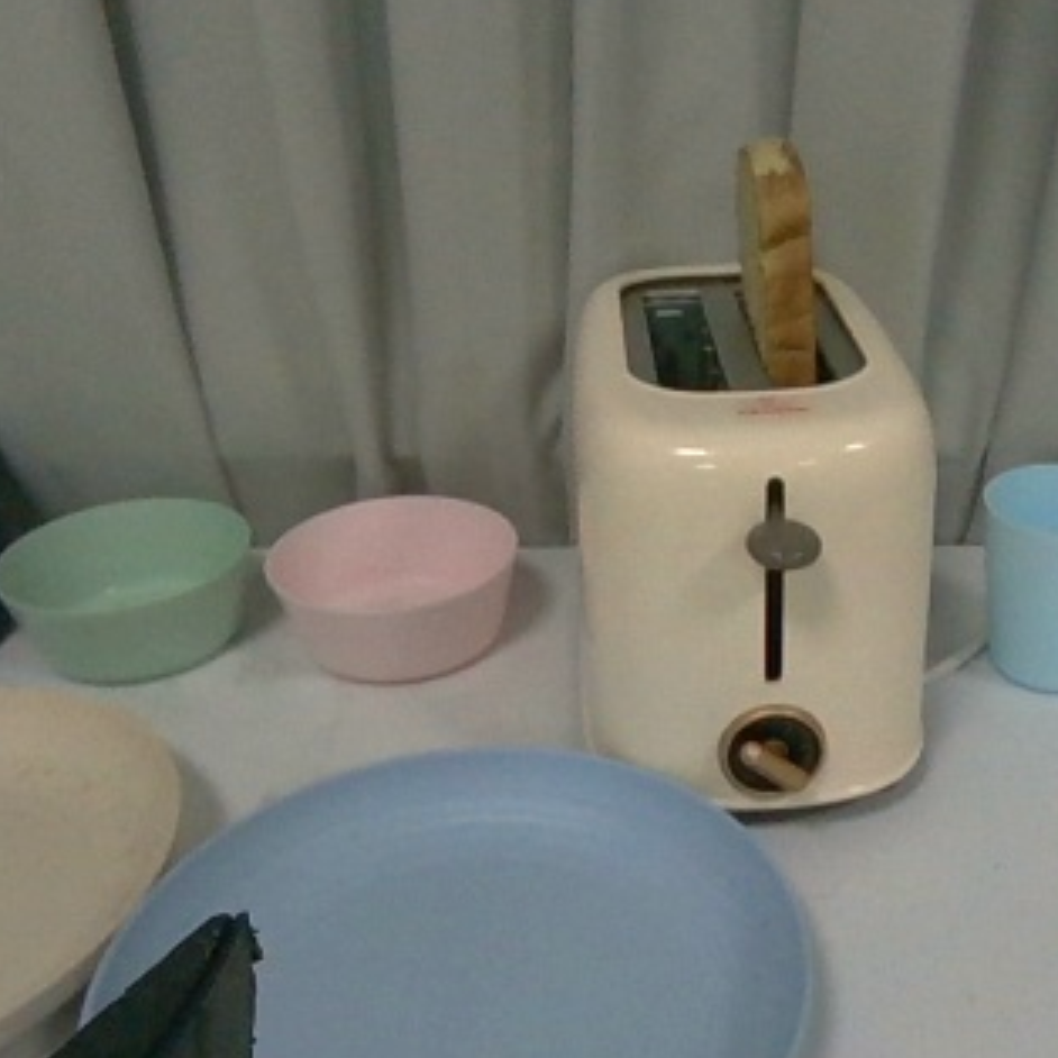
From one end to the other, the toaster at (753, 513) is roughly 0.179 metres.
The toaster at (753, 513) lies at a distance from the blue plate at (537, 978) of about 0.170 metres.
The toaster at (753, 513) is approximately 0.126 metres in width.
